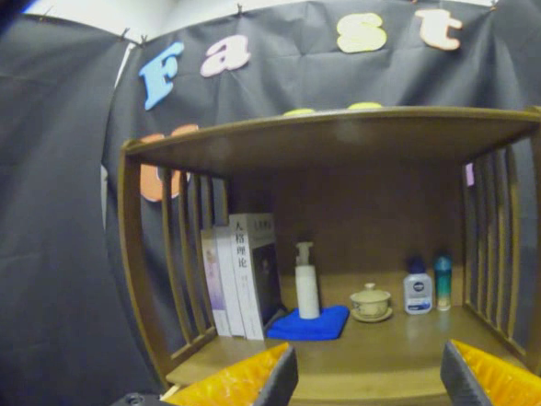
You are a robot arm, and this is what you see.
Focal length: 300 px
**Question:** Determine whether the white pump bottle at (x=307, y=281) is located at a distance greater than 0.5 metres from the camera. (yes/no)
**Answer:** yes

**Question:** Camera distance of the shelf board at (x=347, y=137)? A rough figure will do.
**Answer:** 0.39 metres

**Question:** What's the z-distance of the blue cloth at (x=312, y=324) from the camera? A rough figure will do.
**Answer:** 0.53 metres

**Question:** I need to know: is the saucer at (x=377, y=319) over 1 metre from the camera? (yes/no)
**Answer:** no

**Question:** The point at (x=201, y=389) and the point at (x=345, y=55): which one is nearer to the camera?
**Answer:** the point at (x=201, y=389)

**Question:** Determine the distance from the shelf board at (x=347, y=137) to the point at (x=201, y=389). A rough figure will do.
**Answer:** 0.37 metres

